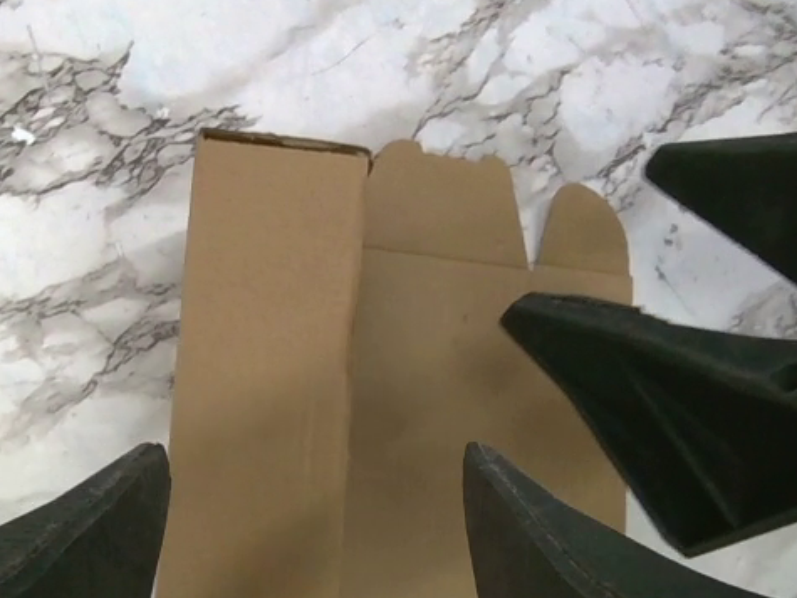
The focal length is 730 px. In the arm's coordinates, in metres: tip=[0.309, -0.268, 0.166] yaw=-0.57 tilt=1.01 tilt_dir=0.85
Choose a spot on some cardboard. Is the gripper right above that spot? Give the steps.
Cardboard: pixel (413, 382)
Where the gripper would land: (275, 457)
Error right in the picture ≈ 0.071 m
Error up in the picture ≈ 0.031 m
Picture right, in the arm's axes = (cos(yaw), sin(yaw)) = (cos(-0.57), sin(-0.57)) = (0.842, -0.540)
Picture up, in the arm's axes = (-sin(yaw), cos(yaw)) = (0.540, 0.842)
Move = error right × picture right + error up × picture up = 0.071 × (0.842, -0.540) + 0.031 × (0.540, 0.842) = (0.077, -0.012) m
Target = tip + move = (0.309, -0.268) + (0.077, -0.012) = (0.386, -0.280) m
Distance to move = √(0.077² + (-0.012)²) = 0.078 m
Lined up (within 0.02 m)? 0.078 ≥ 0.02, so no
